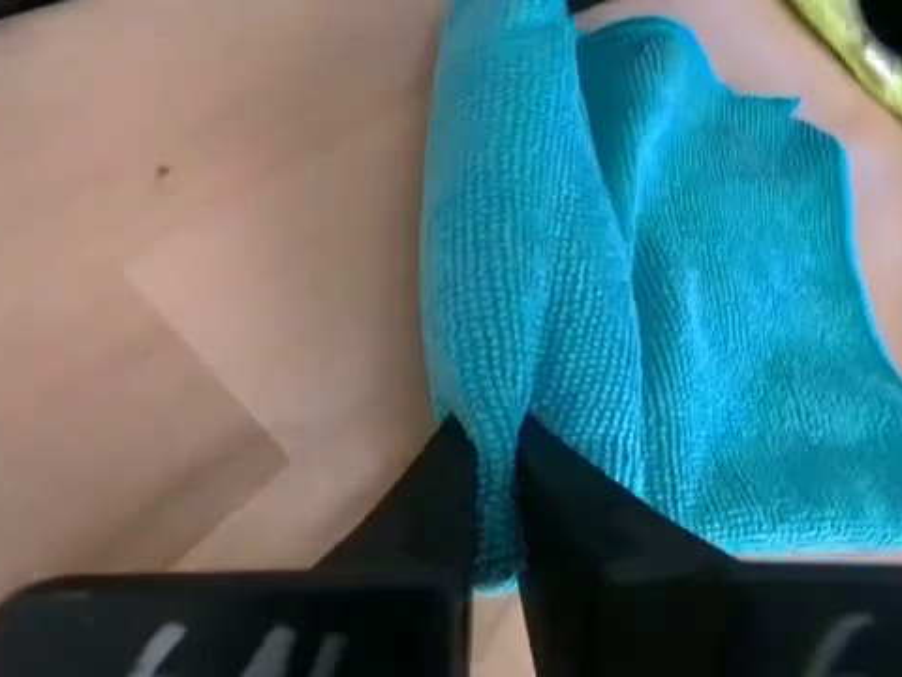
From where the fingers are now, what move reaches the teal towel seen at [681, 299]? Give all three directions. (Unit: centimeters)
The move that takes the tool tip to the teal towel, in its own frame, is 5.2cm to the right, 1.3cm up and 4.8cm forward.

